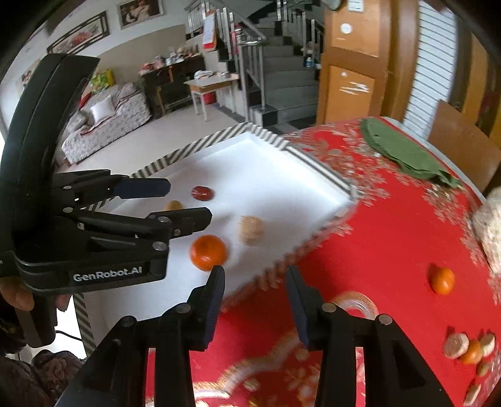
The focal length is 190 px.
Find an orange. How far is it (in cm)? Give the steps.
Pixel: (207, 250)
Endpoints: (191, 261), (224, 244)
Size in pixels = √((224 - 191)² + (261 - 244)²) = 37 px
Physical size ≈ 3.4 cm
Distance = focal length × physical size / size in pixels = 190 × 3.4 / 37 = 17.5 cm
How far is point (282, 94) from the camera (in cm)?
188.3
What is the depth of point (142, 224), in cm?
9.2
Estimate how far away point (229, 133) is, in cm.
29.1
